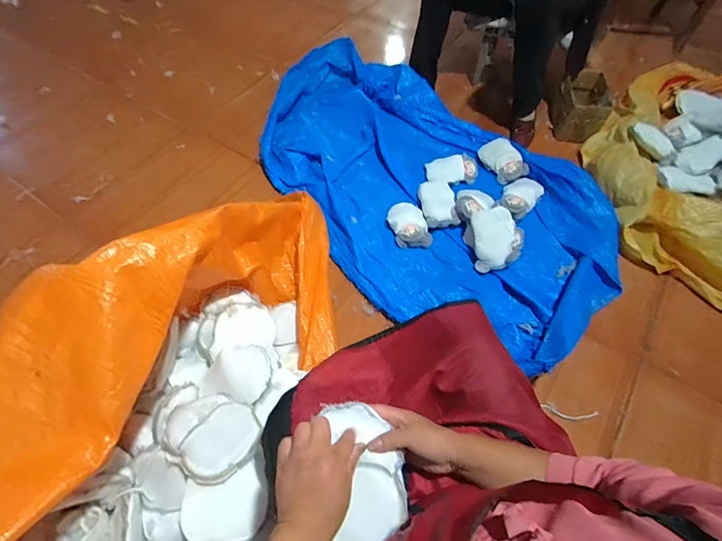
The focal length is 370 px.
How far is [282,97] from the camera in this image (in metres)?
1.526

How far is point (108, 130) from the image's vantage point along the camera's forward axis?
5.030 feet

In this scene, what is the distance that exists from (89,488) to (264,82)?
5.202 feet

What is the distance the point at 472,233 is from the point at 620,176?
1.836ft

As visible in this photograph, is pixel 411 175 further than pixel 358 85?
No

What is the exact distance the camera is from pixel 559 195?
128.5 centimetres

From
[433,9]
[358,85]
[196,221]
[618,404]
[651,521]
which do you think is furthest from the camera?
[358,85]

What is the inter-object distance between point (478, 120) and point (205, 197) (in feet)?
3.878

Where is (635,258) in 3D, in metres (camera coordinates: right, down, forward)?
(0.877, -0.039, 1.177)

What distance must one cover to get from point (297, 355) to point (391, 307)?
1.053 ft

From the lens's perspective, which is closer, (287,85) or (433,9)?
(433,9)

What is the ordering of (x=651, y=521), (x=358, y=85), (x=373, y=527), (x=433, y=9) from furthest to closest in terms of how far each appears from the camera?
1. (x=358, y=85)
2. (x=433, y=9)
3. (x=373, y=527)
4. (x=651, y=521)

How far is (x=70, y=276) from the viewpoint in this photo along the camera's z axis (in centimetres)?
58.6

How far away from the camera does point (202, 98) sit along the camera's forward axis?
1625mm

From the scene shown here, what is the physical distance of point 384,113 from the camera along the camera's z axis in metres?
1.471

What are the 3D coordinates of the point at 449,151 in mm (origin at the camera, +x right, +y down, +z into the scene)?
(344, -461, 1422)

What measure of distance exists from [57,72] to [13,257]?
1.089 m

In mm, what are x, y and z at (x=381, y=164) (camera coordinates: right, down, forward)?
(77, -403, 1402)

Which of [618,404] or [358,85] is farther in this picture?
[358,85]

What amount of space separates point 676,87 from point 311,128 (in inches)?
58.05

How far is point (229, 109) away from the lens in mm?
1617

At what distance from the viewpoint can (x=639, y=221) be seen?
1211mm

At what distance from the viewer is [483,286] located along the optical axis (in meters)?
1.114
